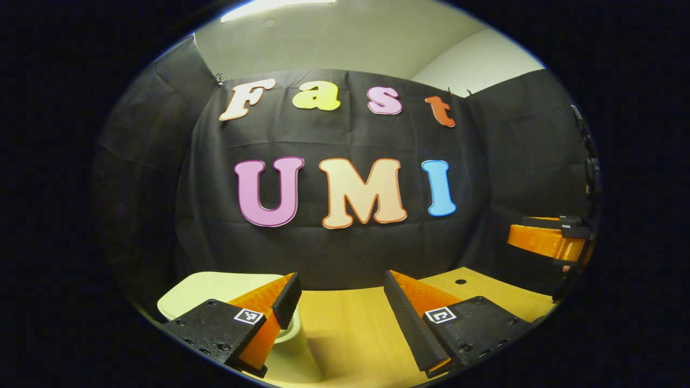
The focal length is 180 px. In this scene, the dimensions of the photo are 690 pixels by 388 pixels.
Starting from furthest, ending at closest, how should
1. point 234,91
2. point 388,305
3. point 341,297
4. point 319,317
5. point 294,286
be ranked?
point 234,91, point 341,297, point 388,305, point 319,317, point 294,286

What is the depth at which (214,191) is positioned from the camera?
1.965 feet

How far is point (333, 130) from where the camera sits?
0.687 m

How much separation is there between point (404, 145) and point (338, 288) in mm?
765

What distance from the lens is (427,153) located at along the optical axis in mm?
722

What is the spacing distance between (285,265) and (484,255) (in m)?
0.921

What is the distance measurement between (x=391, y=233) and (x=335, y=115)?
0.635 metres

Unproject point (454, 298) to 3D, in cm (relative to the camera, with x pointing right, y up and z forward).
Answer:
(7.2, -7.6, 7.6)

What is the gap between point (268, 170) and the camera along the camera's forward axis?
63.6 cm

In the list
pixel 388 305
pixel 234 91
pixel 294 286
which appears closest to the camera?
pixel 294 286

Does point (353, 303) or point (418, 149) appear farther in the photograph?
point (418, 149)

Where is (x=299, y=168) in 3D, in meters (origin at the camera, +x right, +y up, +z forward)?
(-0.176, 0.124, 0.650)

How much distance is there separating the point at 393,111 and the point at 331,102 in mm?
311

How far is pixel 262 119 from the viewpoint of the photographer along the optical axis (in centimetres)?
64.5

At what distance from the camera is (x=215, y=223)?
59.3 cm

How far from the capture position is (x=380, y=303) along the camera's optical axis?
19.23 inches

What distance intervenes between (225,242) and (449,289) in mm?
954

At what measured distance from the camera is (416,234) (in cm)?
68.0

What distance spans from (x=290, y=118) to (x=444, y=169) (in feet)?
2.474

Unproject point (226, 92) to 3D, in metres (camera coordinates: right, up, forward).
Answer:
(-0.671, 0.677, 0.627)

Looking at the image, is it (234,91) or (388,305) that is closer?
(388,305)

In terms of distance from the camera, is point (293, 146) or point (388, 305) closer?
point (388, 305)

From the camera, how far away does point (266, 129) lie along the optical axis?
644 mm
